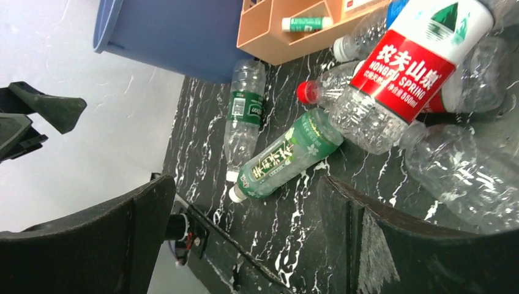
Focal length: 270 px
Sweeping the gripper from the image's right edge toward its left edge, which object does it meet first, the red-and-white label at (403, 75) or the green bottle at (310, 140)? The red-and-white label
Which direction, left or right, is a sideways-moving arm going if it passes over the green bottle at (310, 140) before the red-and-white label at (403, 75)? Right
